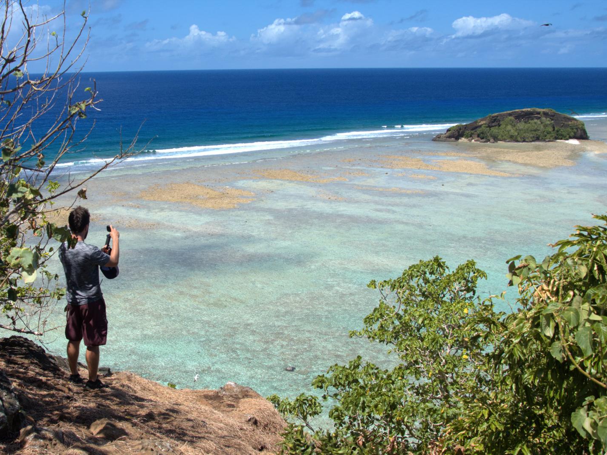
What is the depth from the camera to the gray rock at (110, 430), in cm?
482.0
